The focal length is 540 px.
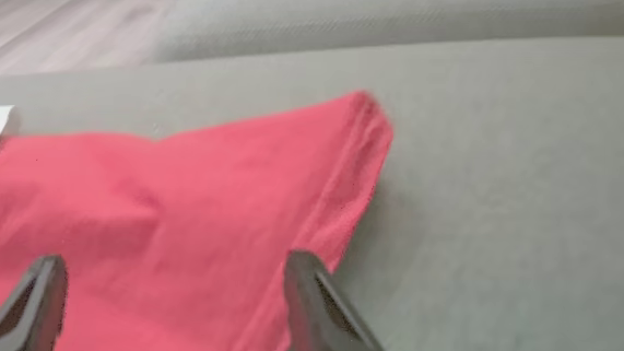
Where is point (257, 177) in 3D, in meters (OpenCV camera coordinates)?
(-0.021, 0.001, 0.211)

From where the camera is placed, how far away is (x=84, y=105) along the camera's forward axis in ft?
1.162

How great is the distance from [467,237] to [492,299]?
0.031m

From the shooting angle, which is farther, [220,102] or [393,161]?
[220,102]

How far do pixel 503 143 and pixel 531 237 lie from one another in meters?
0.070

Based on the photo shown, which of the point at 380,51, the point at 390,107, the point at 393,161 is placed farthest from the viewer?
the point at 380,51

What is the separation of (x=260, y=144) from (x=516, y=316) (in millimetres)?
110

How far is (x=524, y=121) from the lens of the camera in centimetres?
30.3

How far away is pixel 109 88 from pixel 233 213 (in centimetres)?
24.1

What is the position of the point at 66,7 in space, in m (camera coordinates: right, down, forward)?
(-1.086, -0.770, 2.297)

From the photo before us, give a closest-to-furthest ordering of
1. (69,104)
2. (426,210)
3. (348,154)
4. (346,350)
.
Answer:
(346,350) → (348,154) → (426,210) → (69,104)

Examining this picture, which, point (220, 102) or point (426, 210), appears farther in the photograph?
point (220, 102)

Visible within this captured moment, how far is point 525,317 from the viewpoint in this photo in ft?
0.638

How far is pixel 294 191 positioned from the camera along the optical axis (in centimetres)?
20.4

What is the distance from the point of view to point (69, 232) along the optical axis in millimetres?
197

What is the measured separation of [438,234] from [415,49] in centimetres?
21.3

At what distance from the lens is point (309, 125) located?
0.228 m

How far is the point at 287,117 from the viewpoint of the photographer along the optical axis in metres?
0.235

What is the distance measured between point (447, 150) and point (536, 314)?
0.102m

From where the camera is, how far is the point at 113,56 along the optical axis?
1.648 meters

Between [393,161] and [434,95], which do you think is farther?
[434,95]

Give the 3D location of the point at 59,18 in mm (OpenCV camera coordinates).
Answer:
(-1042, -675, 2137)

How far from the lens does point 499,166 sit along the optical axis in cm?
26.6
